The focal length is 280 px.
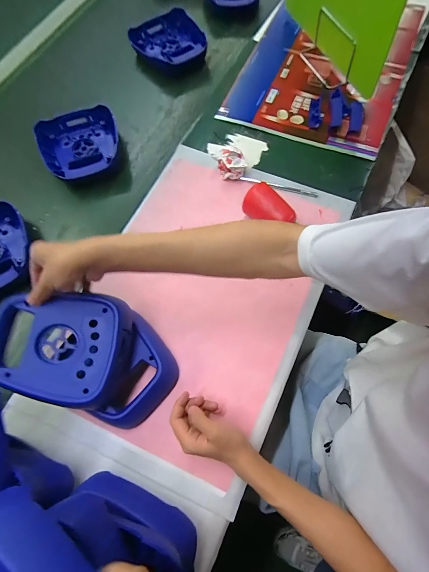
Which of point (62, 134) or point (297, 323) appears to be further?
point (62, 134)

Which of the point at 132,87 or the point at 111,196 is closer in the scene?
the point at 111,196

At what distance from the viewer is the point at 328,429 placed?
509 millimetres

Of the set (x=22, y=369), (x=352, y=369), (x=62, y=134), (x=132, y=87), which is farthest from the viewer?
(x=132, y=87)

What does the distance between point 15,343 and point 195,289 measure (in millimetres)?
347

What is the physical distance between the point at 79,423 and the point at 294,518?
1.151ft

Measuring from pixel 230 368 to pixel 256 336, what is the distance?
7.1 cm

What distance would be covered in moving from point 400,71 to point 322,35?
21.7 cm

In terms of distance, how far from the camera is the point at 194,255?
0.345 meters

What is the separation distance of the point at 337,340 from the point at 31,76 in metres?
1.109

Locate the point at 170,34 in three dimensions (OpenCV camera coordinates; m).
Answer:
(-0.102, -0.627, 0.818)

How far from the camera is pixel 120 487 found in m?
0.346

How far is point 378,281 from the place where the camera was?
26.0 cm

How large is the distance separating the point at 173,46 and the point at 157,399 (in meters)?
0.863

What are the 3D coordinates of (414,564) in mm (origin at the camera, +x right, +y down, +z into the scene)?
(191, 268, 215)

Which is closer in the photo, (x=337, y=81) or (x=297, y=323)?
(x=297, y=323)

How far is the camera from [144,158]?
0.691 meters

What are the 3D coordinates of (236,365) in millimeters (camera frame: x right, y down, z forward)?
(41, 142, 466)

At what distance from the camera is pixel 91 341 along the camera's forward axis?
1.337 ft

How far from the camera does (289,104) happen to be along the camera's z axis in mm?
706

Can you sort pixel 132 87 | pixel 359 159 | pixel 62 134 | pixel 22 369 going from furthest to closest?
pixel 132 87, pixel 62 134, pixel 359 159, pixel 22 369

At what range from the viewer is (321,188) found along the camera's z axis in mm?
594

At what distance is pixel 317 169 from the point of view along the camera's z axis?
0.626 metres
